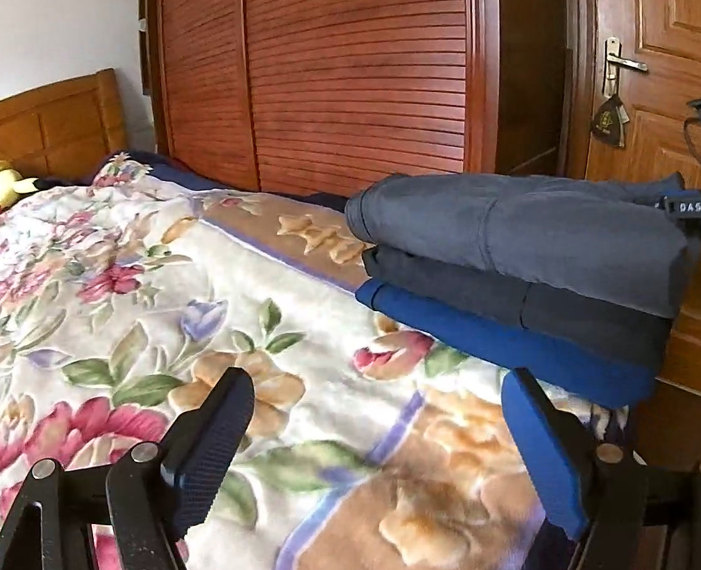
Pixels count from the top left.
| the floral blanket at (90, 305) depth | 55.6 cm |
| the louvred wardrobe at (349, 41) camera range | 67.9 cm |
| point (287, 509) z-depth | 29.0 cm |
